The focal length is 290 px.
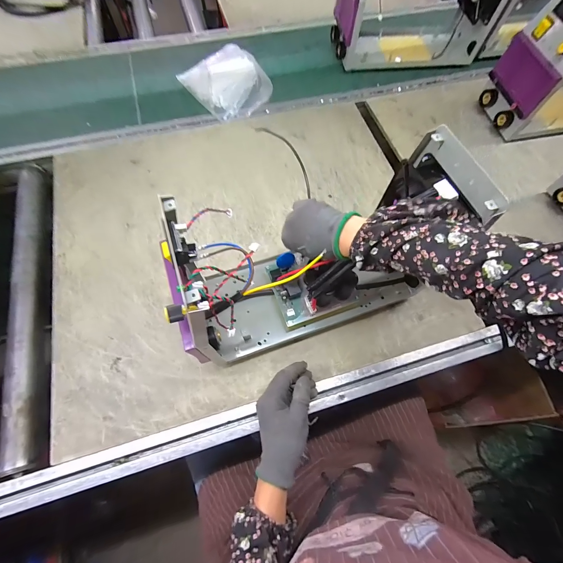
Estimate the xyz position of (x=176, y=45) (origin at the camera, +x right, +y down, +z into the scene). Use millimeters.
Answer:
(-293, -658, 803)

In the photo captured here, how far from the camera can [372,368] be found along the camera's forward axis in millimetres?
459

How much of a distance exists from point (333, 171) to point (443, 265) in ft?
1.395

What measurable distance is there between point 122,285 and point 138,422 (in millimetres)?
230

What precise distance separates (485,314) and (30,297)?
2.245 ft

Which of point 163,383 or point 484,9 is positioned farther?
point 484,9

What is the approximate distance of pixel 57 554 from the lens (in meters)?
0.706

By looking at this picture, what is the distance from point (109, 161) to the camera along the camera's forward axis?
610 millimetres

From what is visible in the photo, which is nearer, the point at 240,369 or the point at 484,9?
the point at 240,369

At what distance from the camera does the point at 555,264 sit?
0.215m

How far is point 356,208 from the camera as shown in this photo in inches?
23.32

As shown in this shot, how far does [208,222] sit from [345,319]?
12.58 inches

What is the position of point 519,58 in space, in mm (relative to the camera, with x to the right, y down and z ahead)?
(495, -465, 600)

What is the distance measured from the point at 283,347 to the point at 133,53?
90.0 centimetres

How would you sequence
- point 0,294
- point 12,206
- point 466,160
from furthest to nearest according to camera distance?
1. point 12,206
2. point 0,294
3. point 466,160

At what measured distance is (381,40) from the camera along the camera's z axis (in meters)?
0.828

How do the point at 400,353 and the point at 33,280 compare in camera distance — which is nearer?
the point at 400,353

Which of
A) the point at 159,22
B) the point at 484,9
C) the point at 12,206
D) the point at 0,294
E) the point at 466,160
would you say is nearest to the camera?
the point at 466,160

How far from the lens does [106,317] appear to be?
48.2cm

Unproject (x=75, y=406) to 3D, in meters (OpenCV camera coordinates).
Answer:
(-0.305, 0.185, 0.427)

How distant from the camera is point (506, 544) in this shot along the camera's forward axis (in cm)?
91.4

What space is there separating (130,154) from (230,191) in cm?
23.9

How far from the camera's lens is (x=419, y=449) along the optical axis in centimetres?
49.9
